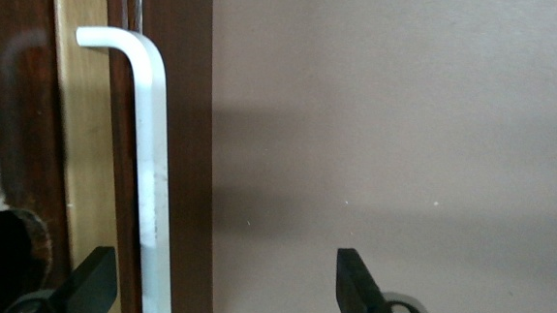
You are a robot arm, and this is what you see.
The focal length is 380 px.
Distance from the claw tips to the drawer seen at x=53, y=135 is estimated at 9 centimeters.
